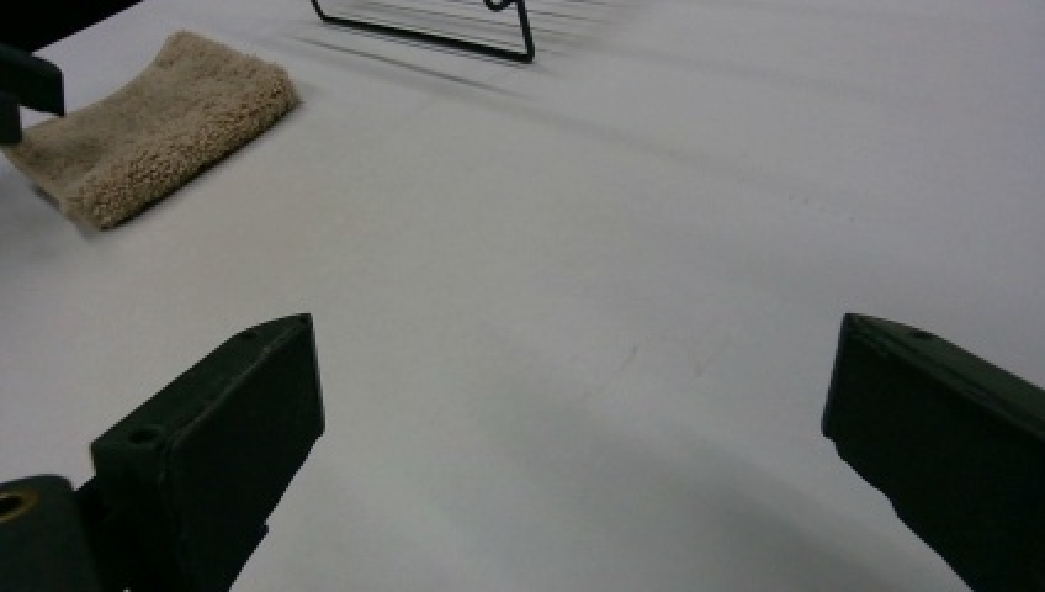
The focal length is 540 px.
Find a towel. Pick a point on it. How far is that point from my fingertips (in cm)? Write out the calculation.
Where the fingertips would meet: at (563, 327), depth ≈ 11.2 cm
Towel: at (109, 156), depth ≈ 27.3 cm
Ahead = object depth - fingertip depth = 27.3 - 11.2 = 16.1 cm
Right of the fingertips ≈ -22.0 cm
Down from the fingertips ≈ -7.8 cm
Straight-line distance = √(ahead² + right² + down²) = √(16.1² + (-22.0)² + (-7.8)²) = 28.4 cm
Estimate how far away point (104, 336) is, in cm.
20.7
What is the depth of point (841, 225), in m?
0.17
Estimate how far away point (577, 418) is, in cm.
14.4
